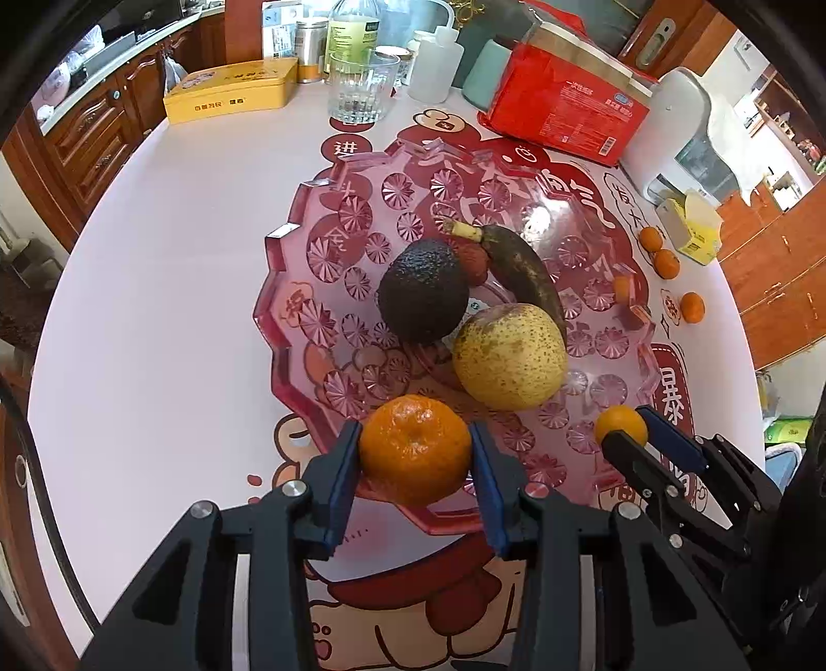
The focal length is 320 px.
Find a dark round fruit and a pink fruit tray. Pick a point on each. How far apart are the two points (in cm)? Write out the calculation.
Dark round fruit: at (423, 289), depth ≈ 17.8 cm
Pink fruit tray: at (339, 362), depth ≈ 17.0 cm
Offset across the image ≈ 6.1 cm
Depth offset = 17.8 - 17.0 = 0.8 cm
Distance = sqrt(offset across the image^2 + depth offset^2) = sqrt(6.1^2 + 0.8^2) = 6.2 cm
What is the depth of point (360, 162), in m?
0.190
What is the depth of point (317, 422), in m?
0.131
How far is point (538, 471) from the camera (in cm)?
16.7
